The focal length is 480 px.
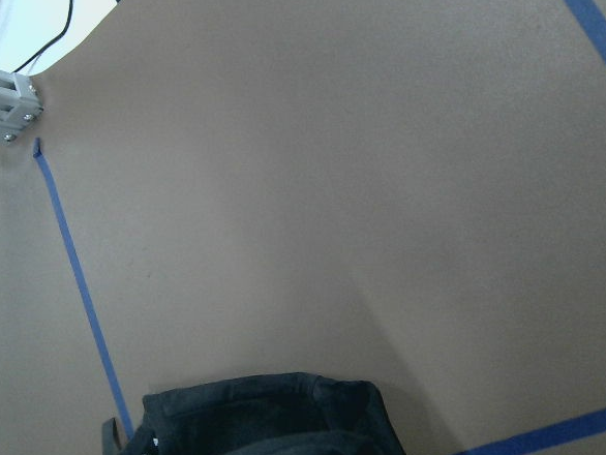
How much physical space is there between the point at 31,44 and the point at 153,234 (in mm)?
433

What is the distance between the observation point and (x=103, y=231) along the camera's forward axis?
0.395m

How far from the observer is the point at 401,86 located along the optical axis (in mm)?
277

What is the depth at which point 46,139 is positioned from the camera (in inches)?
17.05

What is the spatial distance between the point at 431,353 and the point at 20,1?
0.699m

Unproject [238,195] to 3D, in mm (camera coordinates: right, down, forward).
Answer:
(-44, -22, 330)

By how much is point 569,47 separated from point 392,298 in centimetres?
15.9

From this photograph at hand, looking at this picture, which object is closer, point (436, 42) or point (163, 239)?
point (436, 42)

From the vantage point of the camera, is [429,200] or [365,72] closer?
[429,200]

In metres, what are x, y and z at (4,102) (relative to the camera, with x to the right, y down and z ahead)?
(-0.252, -0.105, 0.405)

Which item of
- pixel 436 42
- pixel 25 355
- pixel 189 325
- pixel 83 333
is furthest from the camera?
pixel 25 355

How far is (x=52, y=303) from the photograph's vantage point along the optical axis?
0.423 metres

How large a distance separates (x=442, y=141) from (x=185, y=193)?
7.38 inches

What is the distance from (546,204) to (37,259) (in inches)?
16.29

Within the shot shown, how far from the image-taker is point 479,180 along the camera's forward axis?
0.255 m

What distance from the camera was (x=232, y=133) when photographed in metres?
0.335

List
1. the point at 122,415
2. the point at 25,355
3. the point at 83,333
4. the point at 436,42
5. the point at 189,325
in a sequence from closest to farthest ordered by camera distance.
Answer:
the point at 436,42 < the point at 189,325 < the point at 122,415 < the point at 83,333 < the point at 25,355

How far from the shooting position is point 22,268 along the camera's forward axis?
1.464 feet

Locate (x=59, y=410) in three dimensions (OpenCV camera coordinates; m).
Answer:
(-0.210, 0.157, 0.414)

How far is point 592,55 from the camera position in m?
0.231

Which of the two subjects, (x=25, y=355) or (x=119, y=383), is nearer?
(x=119, y=383)

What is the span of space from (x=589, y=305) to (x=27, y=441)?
1.530 feet

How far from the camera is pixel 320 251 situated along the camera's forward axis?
0.979 feet
